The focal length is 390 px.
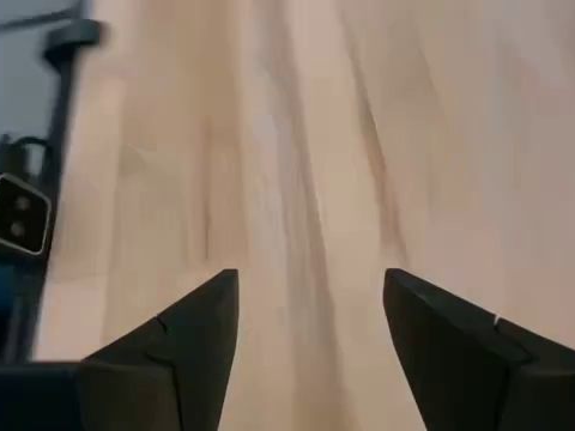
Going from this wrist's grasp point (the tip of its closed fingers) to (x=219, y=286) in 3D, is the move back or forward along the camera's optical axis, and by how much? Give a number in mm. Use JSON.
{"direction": "back", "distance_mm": 19}

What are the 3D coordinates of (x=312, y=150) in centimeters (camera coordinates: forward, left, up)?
(26.6, -1.7, 4.5)

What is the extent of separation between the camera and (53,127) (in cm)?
29.8

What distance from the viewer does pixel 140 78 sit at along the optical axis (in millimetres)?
311

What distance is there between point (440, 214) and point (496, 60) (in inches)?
5.27

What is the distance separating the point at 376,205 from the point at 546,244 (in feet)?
0.32

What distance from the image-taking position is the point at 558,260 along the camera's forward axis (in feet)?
0.72

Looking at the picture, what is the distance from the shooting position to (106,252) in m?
0.25

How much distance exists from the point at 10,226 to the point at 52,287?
0.150ft

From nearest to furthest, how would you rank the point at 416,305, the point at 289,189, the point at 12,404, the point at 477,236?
the point at 12,404, the point at 416,305, the point at 477,236, the point at 289,189

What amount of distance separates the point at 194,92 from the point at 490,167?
0.22 metres

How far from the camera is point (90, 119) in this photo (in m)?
0.30

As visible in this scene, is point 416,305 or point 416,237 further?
point 416,237

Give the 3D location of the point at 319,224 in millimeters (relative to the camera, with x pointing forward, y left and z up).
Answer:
(243, -20, -6)

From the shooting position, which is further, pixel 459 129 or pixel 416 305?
pixel 459 129

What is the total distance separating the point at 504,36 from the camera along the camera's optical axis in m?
0.29

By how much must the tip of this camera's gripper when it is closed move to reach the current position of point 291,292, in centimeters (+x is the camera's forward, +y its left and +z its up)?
(11.8, 0.4, -2.6)

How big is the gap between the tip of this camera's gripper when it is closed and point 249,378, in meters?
0.12

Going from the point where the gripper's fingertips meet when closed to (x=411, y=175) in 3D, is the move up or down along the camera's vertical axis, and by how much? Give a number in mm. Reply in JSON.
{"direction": "up", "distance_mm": 45}

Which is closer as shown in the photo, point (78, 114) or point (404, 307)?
point (404, 307)

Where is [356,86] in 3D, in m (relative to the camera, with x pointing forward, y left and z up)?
(0.286, -0.050, 0.094)

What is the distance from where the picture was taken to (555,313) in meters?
0.21

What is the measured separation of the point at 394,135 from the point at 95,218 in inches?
8.35

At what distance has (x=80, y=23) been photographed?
0.34 m

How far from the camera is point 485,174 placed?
0.808 feet

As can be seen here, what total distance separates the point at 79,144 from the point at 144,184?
2.76 inches

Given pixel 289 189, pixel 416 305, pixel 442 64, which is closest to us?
pixel 416 305
